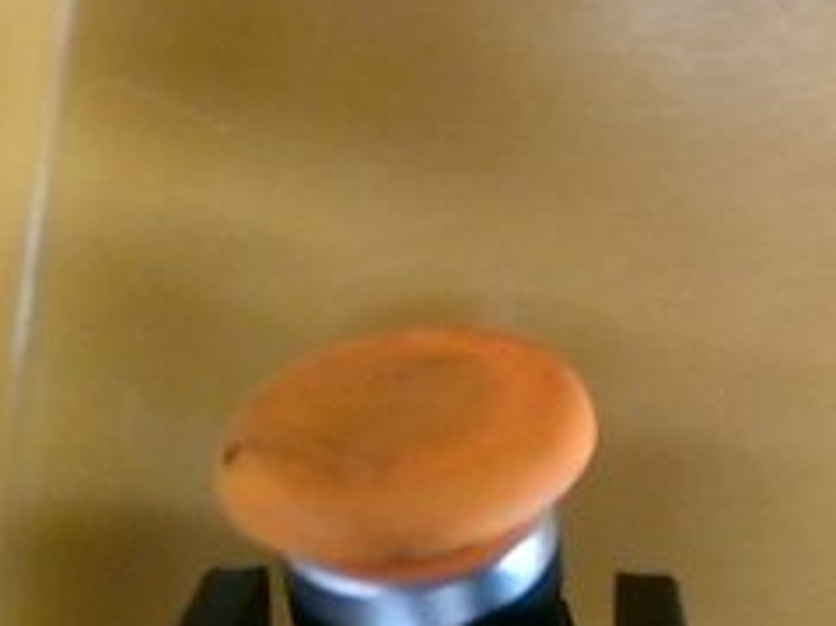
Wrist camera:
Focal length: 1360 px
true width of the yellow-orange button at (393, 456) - 0.04 m
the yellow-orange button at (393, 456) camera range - 0.13 m
